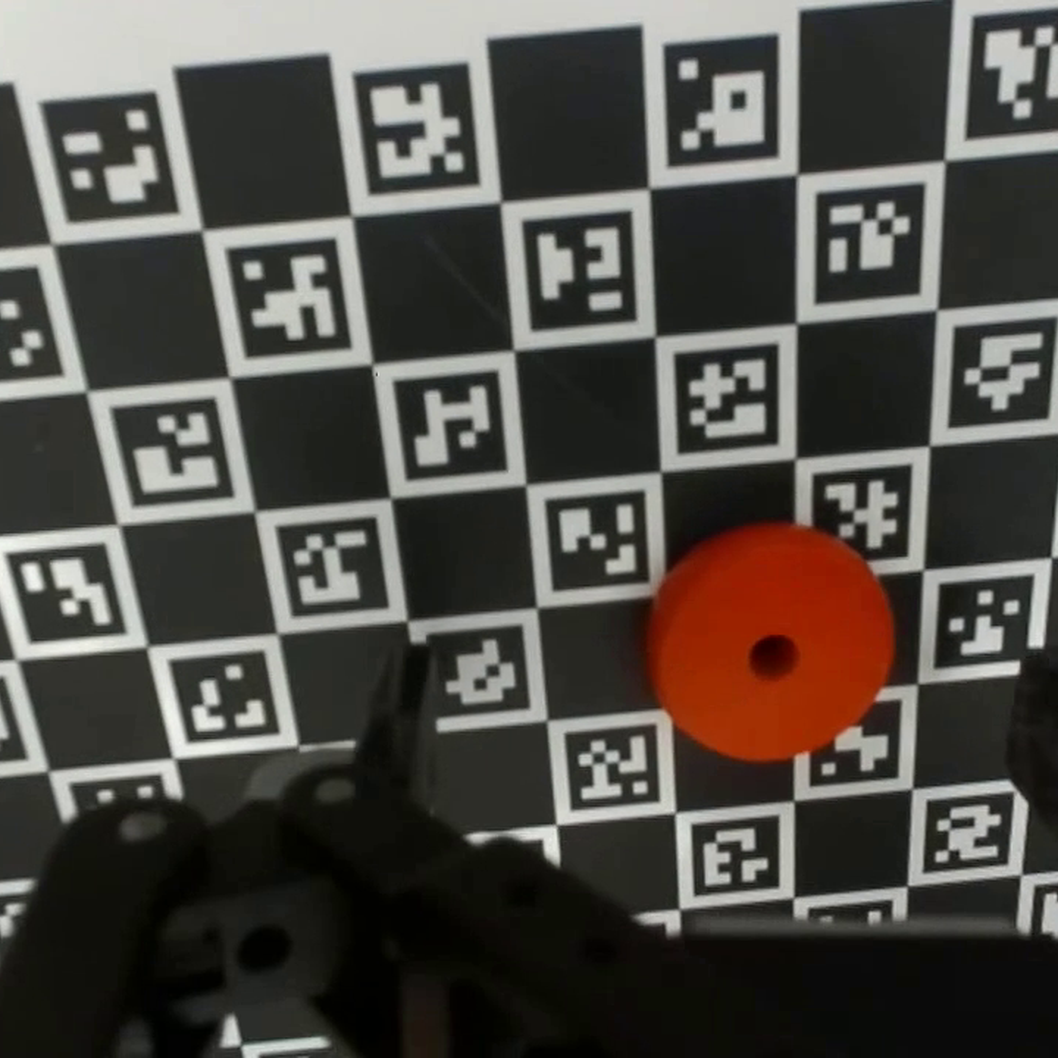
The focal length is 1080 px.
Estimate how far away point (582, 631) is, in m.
0.167
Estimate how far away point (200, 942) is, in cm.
10.7
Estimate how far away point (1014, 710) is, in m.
0.158
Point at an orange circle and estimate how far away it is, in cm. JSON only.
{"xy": [739, 632], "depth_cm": 15.8}
